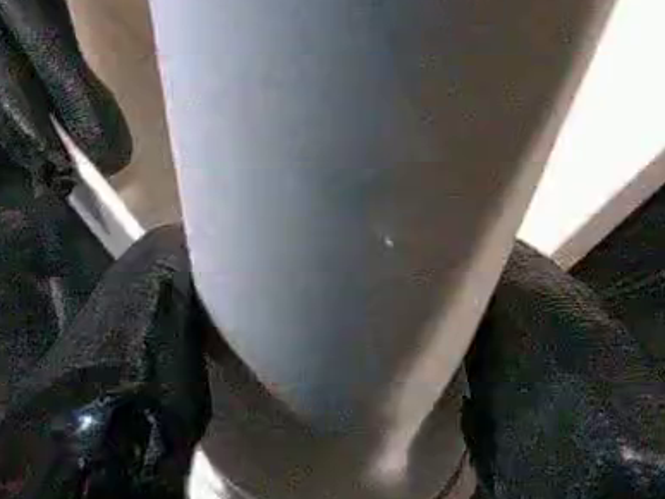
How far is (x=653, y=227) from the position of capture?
0.22m

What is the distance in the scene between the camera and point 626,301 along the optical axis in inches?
8.13

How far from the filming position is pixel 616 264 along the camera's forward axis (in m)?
0.21

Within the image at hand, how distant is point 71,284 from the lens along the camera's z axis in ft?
0.65

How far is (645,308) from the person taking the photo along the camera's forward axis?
20.6 centimetres

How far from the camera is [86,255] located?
0.20m

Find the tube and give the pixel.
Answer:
(353, 64)
